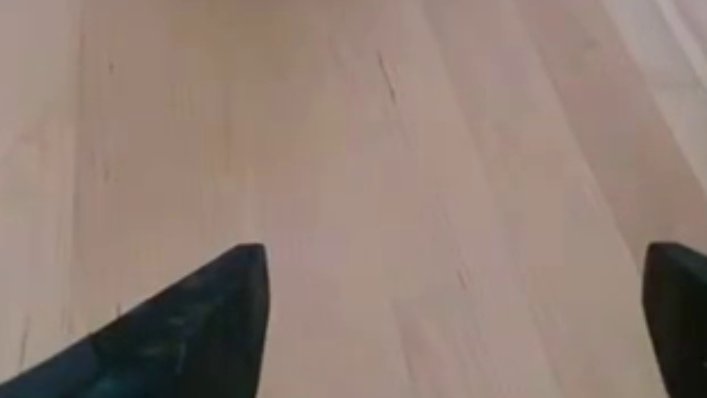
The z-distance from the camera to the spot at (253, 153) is 25.2cm.
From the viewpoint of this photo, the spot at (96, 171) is 23.4cm away.
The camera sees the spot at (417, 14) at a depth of 31.5cm.
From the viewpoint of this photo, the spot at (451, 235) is 25.1cm away.
